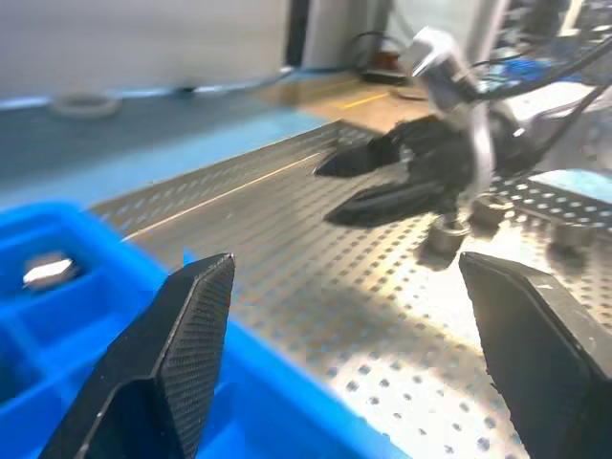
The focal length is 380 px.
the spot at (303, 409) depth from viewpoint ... 0.162 m.
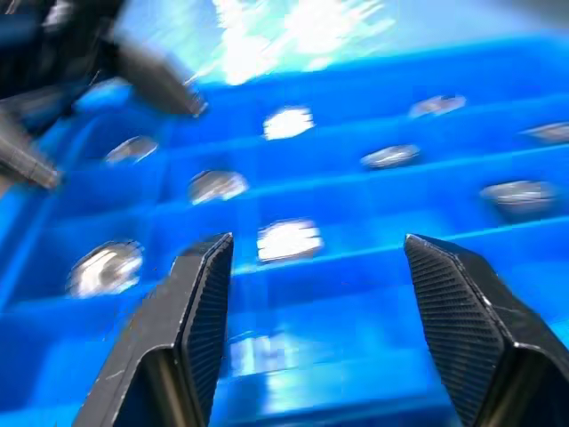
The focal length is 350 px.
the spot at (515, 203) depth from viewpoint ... 0.175 m.
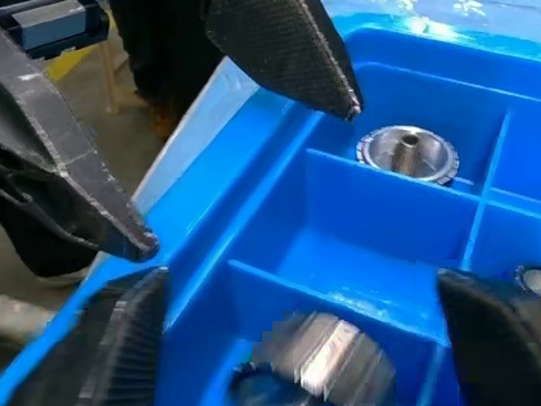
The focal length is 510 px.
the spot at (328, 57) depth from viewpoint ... 0.118 m.
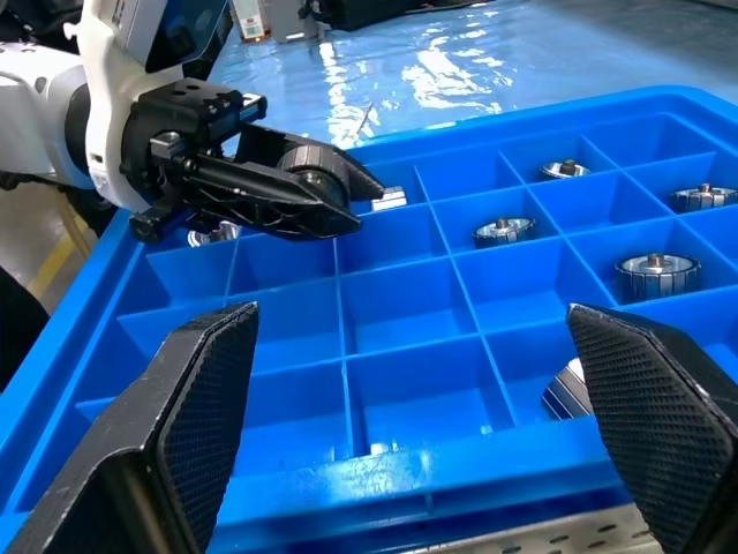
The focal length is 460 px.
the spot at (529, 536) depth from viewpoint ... 0.135 m.
